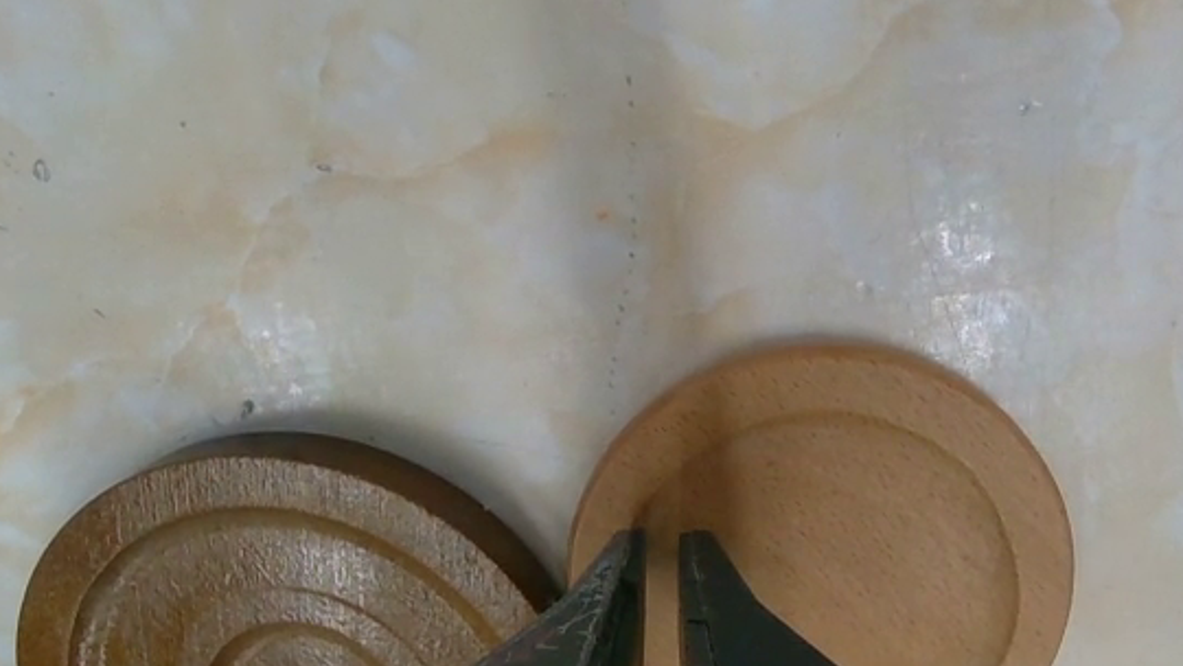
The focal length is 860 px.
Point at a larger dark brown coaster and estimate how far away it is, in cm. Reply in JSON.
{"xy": [266, 568], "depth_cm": 15.2}
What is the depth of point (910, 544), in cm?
15.0
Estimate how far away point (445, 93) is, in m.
0.135
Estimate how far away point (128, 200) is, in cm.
14.4
